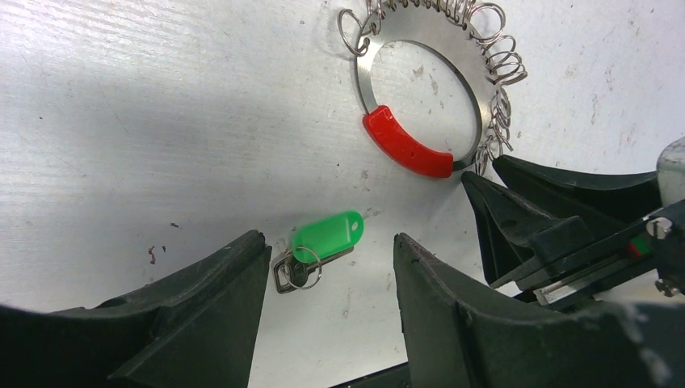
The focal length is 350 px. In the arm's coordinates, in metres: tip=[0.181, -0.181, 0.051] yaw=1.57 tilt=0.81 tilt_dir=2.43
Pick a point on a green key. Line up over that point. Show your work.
Green key: at (331, 234)
Where the gripper would land: (285, 210)
Error right in the picture ≈ 0.025 m
Error up in the picture ≈ -0.018 m
Picture right, in the arm's axes = (cos(yaw), sin(yaw)) = (cos(1.57), sin(1.57)) = (0.001, 1.000)
Picture up, in the arm's axes = (-sin(yaw), cos(yaw)) = (-1.000, 0.001)
Move = error right × picture right + error up × picture up = 0.025 × (0.001, 1.000) + (-0.018) × (-1.000, 0.001) = (0.018, 0.025) m
Target = tip + move = (0.181, -0.181) + (0.018, 0.025) = (0.199, -0.156) m
Distance to move = √(0.018² + 0.025²) = 0.031 m
Lined up already (within 0.02 m)? 0.031 ≥ 0.02, so no
